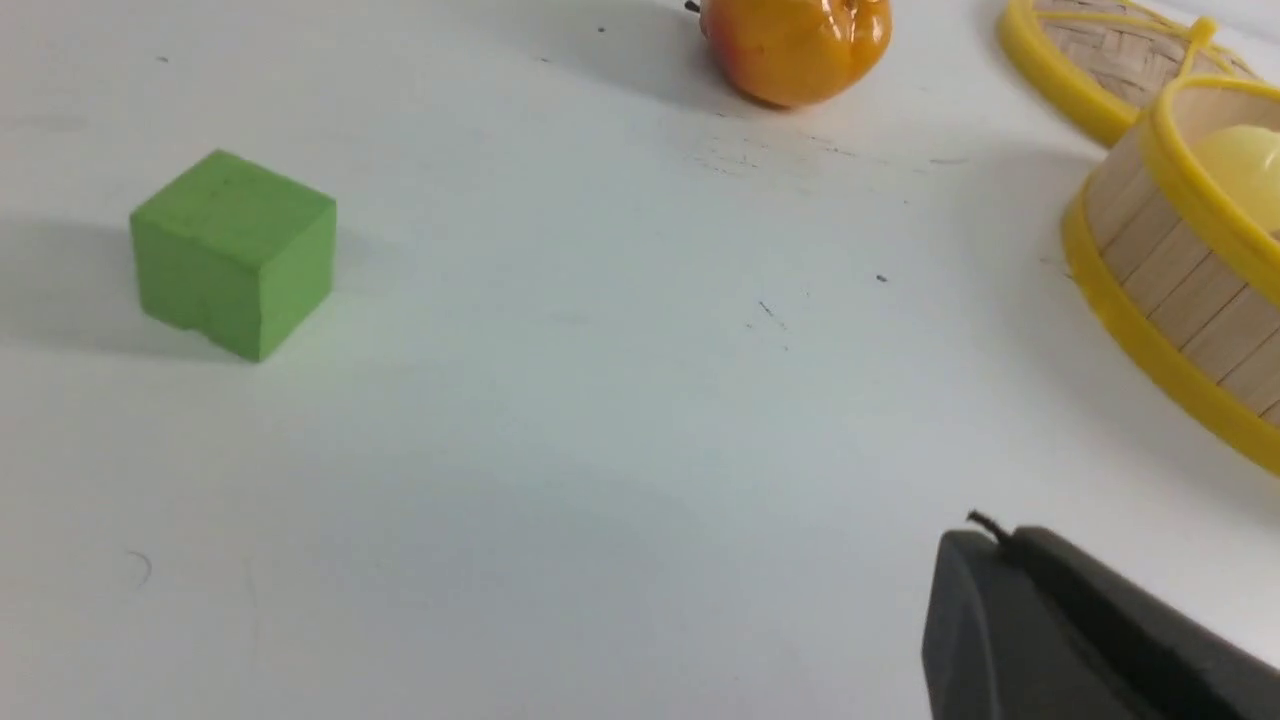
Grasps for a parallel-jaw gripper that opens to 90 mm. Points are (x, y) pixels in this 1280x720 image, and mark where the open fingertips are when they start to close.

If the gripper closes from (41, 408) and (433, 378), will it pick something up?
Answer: No

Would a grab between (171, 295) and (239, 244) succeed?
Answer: No

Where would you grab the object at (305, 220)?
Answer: [[46, 283], [404, 272]]

